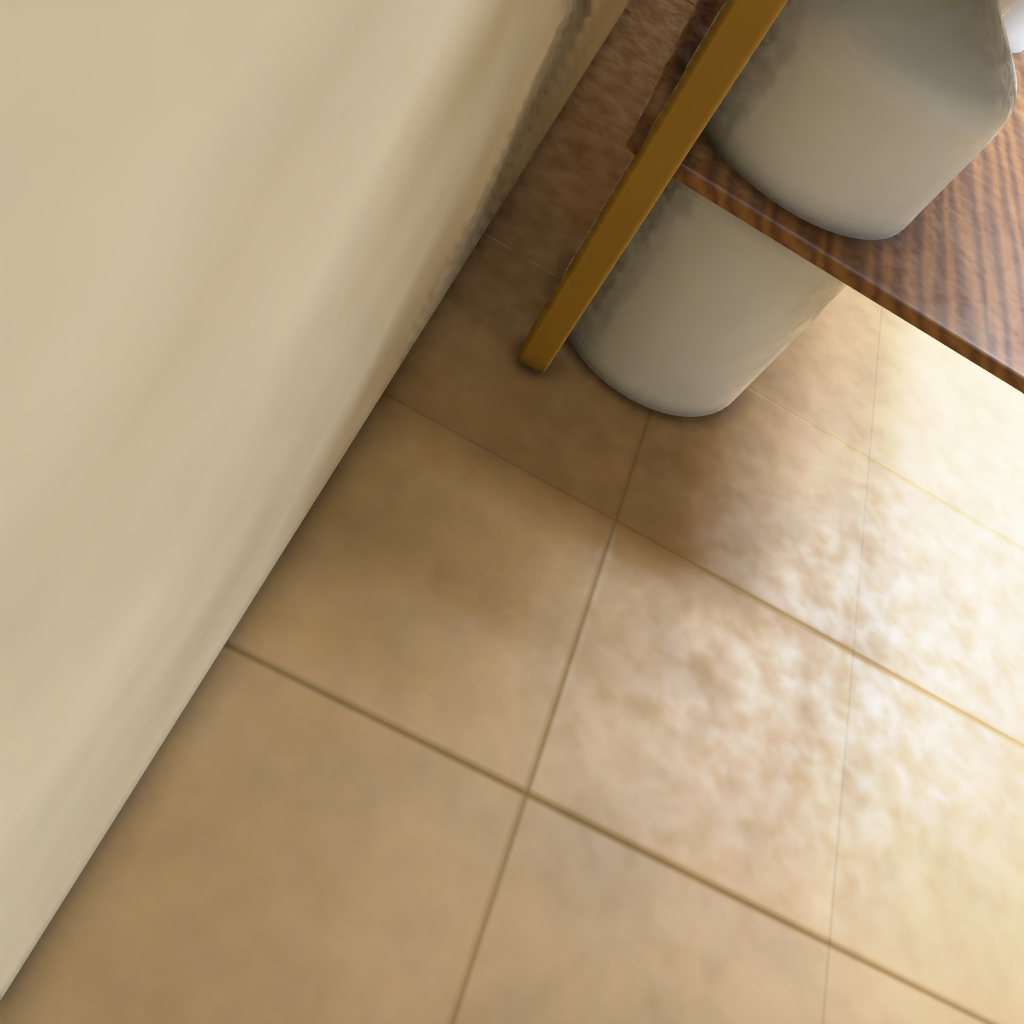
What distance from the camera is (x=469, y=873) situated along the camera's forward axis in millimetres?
1050

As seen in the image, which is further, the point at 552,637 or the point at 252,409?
the point at 552,637

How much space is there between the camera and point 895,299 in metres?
1.215

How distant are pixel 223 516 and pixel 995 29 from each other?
118.2 centimetres

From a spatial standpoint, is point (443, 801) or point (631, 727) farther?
point (631, 727)

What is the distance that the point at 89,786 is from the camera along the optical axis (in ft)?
2.232

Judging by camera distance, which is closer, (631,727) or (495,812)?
(495,812)

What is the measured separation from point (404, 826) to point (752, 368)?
1003mm

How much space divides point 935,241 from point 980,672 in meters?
0.813

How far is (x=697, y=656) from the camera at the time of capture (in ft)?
4.444

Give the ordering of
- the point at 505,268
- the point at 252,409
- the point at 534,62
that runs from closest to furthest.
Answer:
the point at 252,409, the point at 534,62, the point at 505,268

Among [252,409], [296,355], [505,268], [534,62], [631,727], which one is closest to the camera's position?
[252,409]

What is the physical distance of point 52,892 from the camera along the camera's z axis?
0.782 meters

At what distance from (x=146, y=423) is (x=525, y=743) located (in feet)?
2.957

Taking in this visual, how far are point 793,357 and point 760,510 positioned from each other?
18.75 inches

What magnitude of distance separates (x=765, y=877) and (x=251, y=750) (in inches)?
29.56

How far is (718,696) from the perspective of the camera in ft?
4.367

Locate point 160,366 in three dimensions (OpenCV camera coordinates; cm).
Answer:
(-14.4, -6.0, 34.1)

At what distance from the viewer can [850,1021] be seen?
114.6 centimetres

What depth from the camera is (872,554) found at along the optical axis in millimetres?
1641

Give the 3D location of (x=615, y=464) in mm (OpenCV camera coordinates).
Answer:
(187, -86, 1497)

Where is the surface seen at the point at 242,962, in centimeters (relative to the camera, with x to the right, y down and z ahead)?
(-29.6, 49.6, 91.3)

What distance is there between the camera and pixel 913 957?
123.2 centimetres
